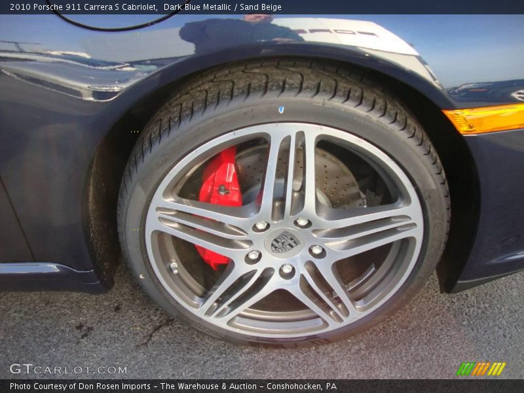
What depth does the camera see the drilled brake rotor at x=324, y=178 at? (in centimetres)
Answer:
About 153 centimeters.
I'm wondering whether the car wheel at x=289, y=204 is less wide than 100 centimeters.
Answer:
Yes.
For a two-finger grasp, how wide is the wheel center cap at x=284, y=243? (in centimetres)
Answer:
About 8 centimeters.
